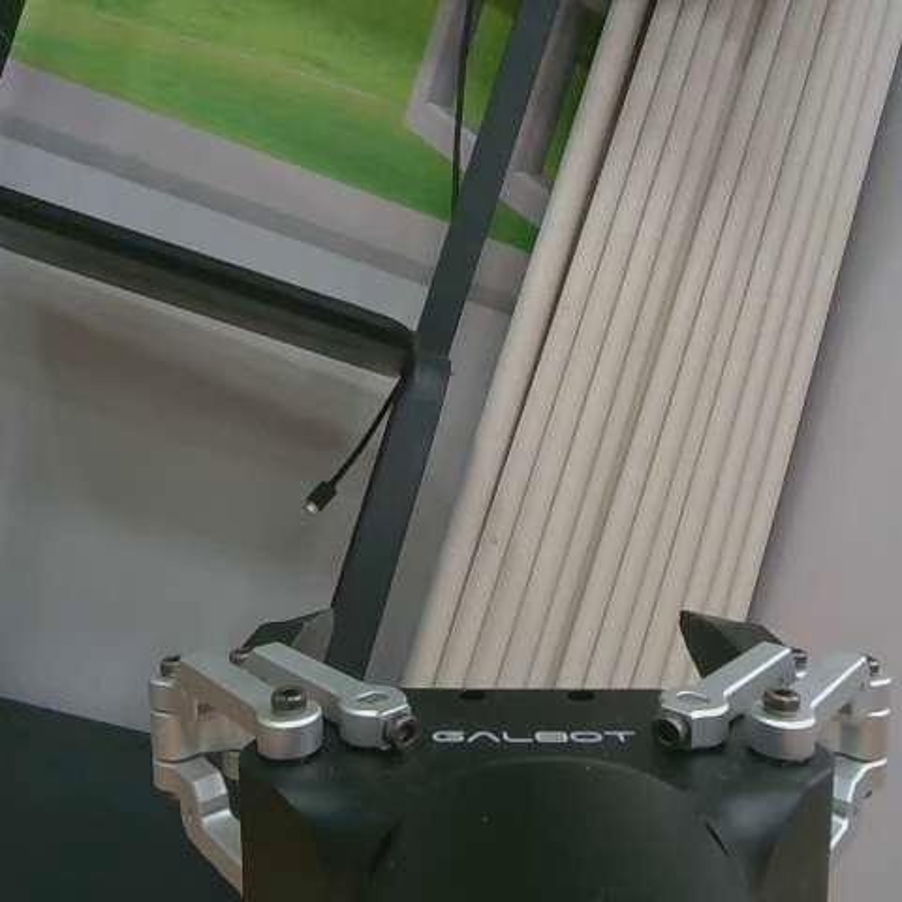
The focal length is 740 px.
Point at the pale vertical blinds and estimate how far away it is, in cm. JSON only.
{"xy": [669, 376], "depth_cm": 82.1}
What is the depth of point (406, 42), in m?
0.896
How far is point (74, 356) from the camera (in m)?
0.840
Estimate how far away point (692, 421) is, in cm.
82.6
